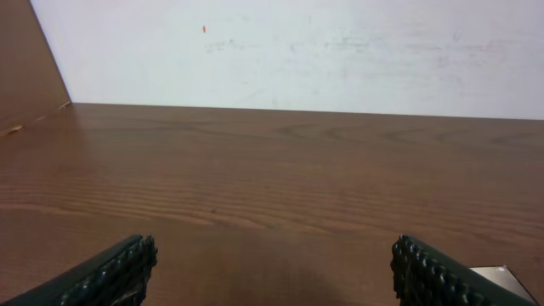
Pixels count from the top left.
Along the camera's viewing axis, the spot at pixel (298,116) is 22.8 inches out.
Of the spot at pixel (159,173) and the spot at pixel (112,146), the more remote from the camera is the spot at pixel (112,146).
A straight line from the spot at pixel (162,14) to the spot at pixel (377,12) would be 16.0 inches long.
